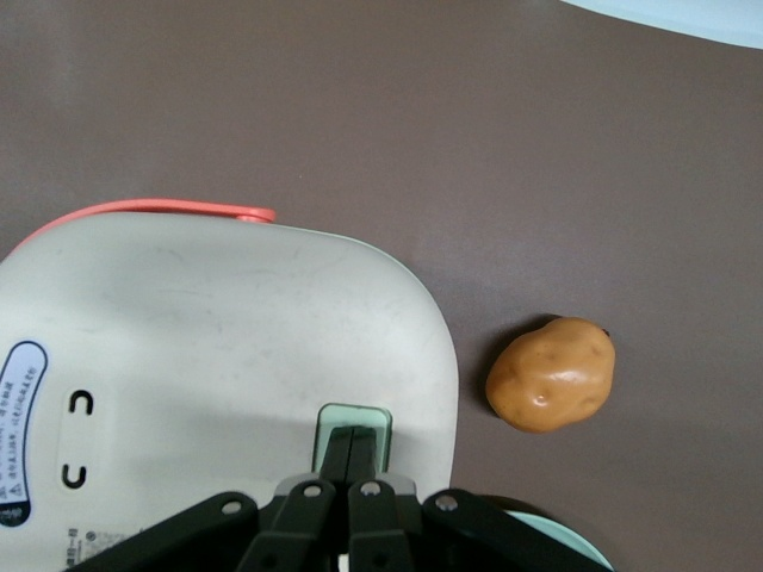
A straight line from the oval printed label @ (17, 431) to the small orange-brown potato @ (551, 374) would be 0.268 m long.
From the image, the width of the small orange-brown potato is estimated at 0.065 m.
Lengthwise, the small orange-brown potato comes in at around 0.091 m.
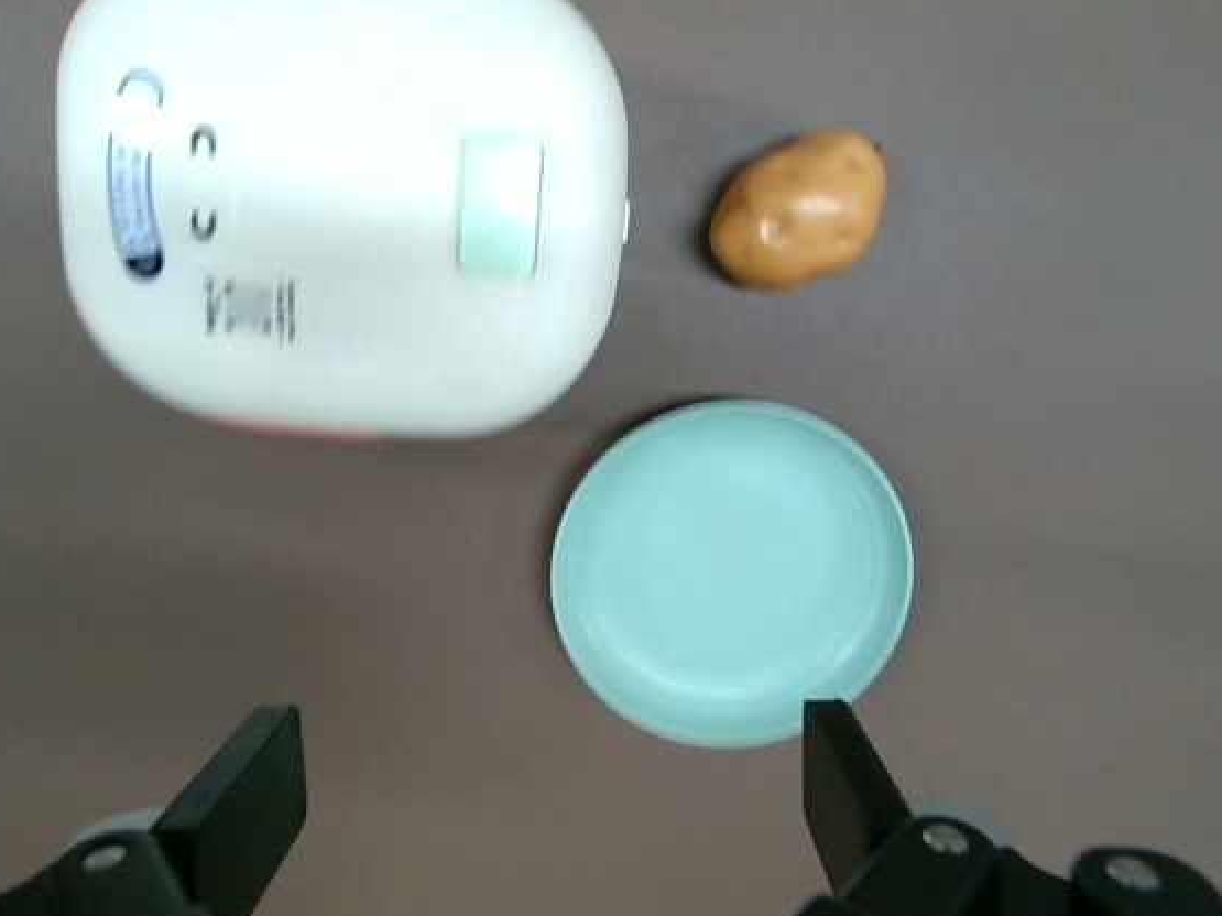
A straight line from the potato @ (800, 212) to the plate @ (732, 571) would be 0.202 m long.
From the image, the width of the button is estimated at 0.026 m.
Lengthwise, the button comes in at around 0.045 m.
